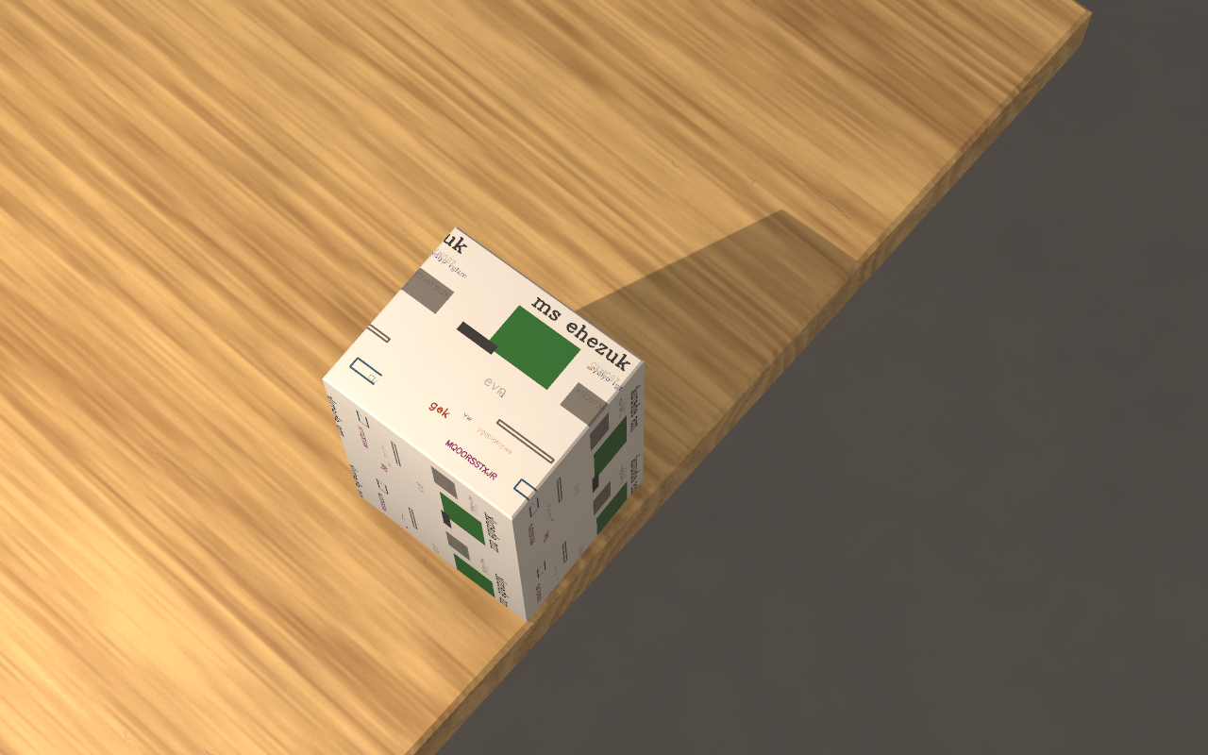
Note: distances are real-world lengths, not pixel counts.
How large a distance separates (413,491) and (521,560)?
45mm

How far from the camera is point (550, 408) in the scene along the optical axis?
2.540ft

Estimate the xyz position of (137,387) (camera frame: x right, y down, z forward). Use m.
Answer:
(-0.170, 0.004, 0.903)

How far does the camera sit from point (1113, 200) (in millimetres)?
1740

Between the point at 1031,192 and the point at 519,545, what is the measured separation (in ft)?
3.363

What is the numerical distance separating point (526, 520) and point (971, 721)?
88.7 cm

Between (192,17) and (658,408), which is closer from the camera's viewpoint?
(658,408)

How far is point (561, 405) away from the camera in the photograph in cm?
77.4

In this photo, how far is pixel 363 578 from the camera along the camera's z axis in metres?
0.875

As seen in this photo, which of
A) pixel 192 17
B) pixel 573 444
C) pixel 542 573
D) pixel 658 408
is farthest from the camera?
pixel 192 17

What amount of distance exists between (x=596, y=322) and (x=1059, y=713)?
794 mm

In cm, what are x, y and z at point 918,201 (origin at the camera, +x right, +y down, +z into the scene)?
(11.8, -6.6, 92.9)

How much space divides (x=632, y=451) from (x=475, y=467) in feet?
0.304

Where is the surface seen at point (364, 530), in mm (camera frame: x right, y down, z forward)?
(-85, 55, 882)

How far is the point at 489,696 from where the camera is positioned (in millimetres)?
1614

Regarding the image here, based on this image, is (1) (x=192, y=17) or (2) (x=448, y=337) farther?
(1) (x=192, y=17)

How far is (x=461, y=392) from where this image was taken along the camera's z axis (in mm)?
776

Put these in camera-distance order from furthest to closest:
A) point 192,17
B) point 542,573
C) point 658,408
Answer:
point 192,17 > point 658,408 > point 542,573

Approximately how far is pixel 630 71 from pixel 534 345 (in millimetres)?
201

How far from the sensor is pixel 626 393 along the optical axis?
786mm

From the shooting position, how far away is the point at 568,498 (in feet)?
2.649

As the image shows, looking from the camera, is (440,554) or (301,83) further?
(301,83)

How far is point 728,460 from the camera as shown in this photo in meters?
1.672
